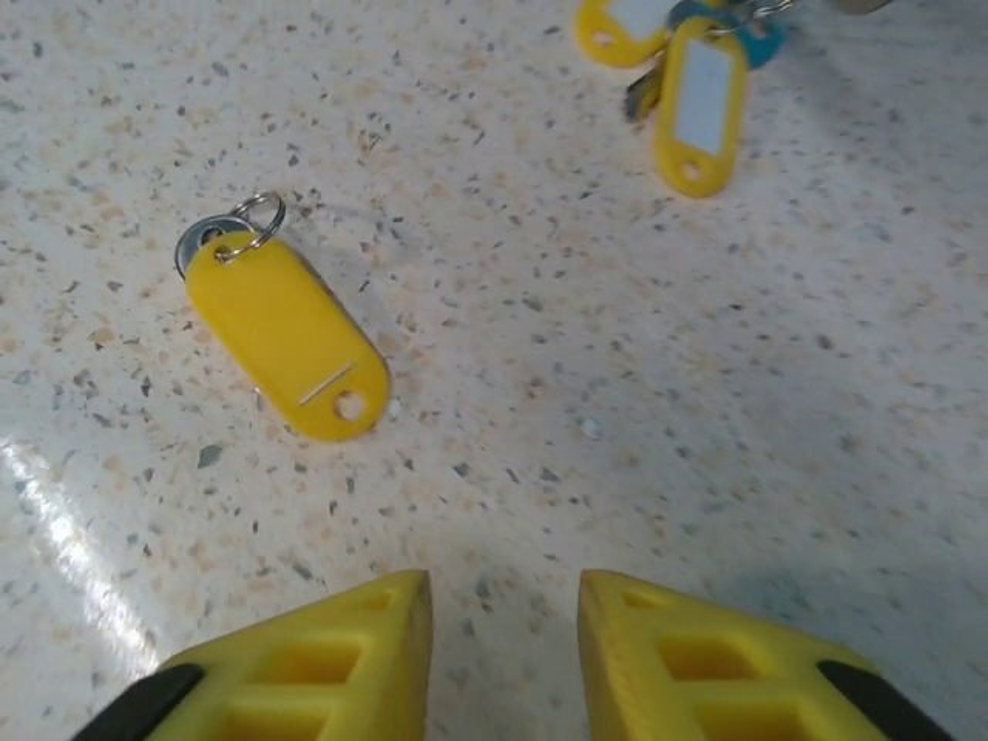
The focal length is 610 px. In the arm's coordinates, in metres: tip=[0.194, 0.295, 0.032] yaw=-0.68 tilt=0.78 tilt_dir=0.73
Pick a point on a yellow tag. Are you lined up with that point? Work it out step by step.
Yellow tag: pixel (280, 332)
Spot straight below the gripper: (484, 595)
Error right in the picture ≈ -0.042 m
Error up in the picture ≈ 0.049 m
Picture right, in the arm's axes = (cos(yaw), sin(yaw)) = (cos(-0.68), sin(-0.68)) = (0.778, -0.629)
Picture up, in the arm's axes = (-sin(yaw), cos(yaw)) = (0.629, 0.778)
Move = error right · picture right + error up · picture up = -0.042 · (0.778, -0.629) + 0.049 · (0.629, 0.778) = (-0.002, 0.065) m
Target = tip + move = (0.194, 0.295) + (-0.002, 0.065) = (0.192, 0.360) m
Distance to move = √((-0.002)² + 0.065²) = 0.065 m
Lined up (within 0.02 m)? 0.065 ≥ 0.02, so no
